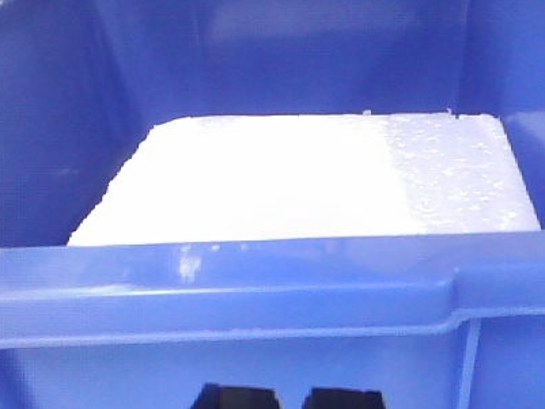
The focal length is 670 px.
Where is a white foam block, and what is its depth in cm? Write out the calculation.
Location: (302, 173)
Endpoints: (110, 182), (518, 168)
Apparent span = √((518 - 110)² + (182 - 168)²) = 408 px
Physical span ≈ 25.4 cm
Distance = focal length · physical span / apparent span = 670 · 25.4 / 408 = 41.7 cm
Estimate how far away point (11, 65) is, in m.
0.42
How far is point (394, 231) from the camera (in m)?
0.35
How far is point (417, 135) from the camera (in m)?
0.45
